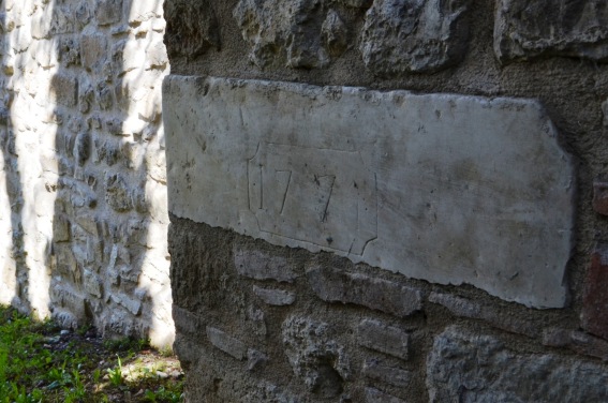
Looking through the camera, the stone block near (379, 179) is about 1.80 m away.
